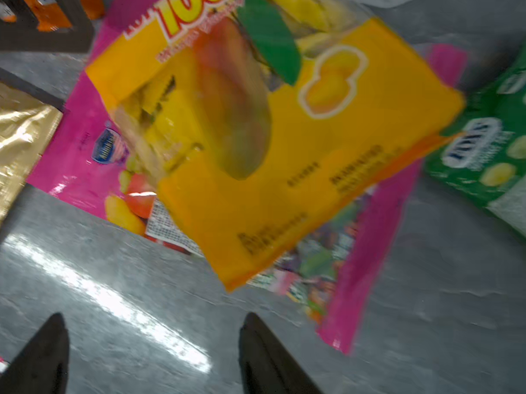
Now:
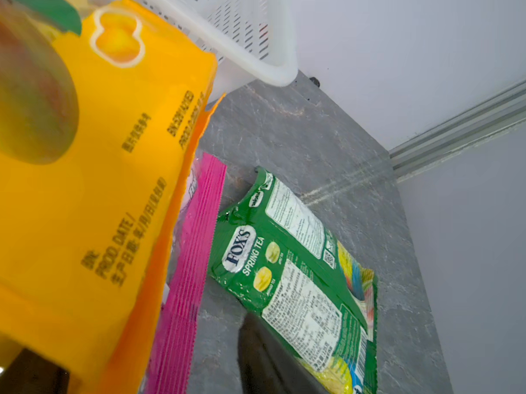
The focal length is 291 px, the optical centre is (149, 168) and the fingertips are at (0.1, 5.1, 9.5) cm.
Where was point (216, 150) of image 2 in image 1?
[455, 25]
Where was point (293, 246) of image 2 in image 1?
out of view
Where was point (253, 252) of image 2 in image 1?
[489, 148]
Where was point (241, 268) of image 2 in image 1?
[466, 164]
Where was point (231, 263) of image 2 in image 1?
[454, 159]
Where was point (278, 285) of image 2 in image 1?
[521, 181]
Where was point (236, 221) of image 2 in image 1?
[471, 113]
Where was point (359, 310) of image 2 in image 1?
out of view
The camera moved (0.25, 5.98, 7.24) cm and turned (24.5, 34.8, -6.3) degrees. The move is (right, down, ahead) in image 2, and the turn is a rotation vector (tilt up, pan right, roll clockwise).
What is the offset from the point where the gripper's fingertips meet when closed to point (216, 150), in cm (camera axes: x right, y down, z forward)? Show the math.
Same point in image 1: (455, 25)
Lens distortion: small, but non-square pixels can throw off triangulation
Depth ≈ 28.8 cm
Right of the camera ≈ 6.6 cm
Down from the camera ≈ -1.6 cm
From the fingertips = (right, down, depth) - fingertips = (6.6, -1.6, 28.8) - (0.1, 5.1, 9.5) = (6.5, -6.7, 19.3) cm
Between the fingers? no
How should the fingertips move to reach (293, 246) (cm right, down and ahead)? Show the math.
Same point in image 1: out of view, so can't triangulate
Depth ≈ 24.2 cm
Right of the camera ≈ 12.0 cm
Down from the camera ≈ 6.1 cm
From the fingertips = (right, down, depth) - fingertips = (12.0, 6.1, 24.2) - (0.1, 5.1, 9.5) = (11.9, 1.0, 14.7) cm
Between the fingers? no
